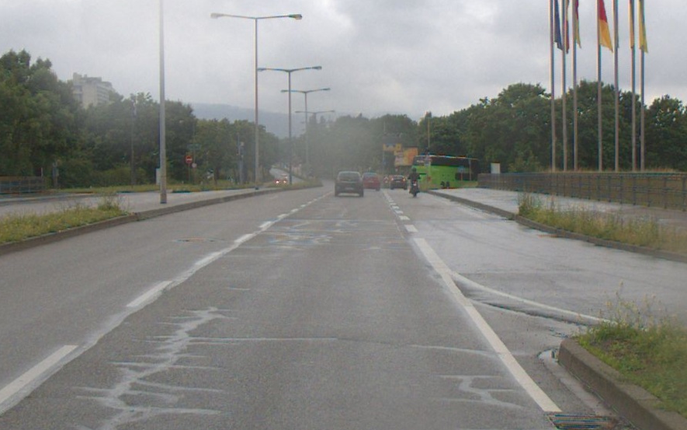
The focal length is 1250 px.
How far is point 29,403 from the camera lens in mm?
7788

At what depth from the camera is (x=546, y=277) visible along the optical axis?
57.5 feet

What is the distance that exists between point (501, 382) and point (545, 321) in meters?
3.52

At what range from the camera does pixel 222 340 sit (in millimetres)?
10861

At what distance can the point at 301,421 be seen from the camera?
7469 mm

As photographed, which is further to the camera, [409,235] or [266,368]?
[409,235]

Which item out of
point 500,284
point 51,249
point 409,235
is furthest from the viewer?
point 409,235

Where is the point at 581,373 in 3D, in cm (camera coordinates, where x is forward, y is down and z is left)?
(938, 112, -177)

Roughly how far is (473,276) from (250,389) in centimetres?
921

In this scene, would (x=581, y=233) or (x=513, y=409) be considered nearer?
(x=513, y=409)

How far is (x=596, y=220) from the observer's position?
1129 inches

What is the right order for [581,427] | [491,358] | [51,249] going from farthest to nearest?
[51,249]
[491,358]
[581,427]

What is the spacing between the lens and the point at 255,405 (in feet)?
25.5

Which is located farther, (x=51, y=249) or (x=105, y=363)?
(x=51, y=249)

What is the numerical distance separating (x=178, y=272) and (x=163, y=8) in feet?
85.7

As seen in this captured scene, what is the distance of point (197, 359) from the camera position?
9.73 m

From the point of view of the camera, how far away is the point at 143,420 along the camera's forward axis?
7.35 metres

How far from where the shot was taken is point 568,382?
8899 millimetres

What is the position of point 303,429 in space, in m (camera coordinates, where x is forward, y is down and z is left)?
(7.20, 1.17, 0.23)

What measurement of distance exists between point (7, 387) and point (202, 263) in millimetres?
10398

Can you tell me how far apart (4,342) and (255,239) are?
14.9 metres

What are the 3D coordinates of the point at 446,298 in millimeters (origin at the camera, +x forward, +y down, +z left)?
(14536, 911, -1190)

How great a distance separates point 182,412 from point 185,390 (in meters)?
0.85
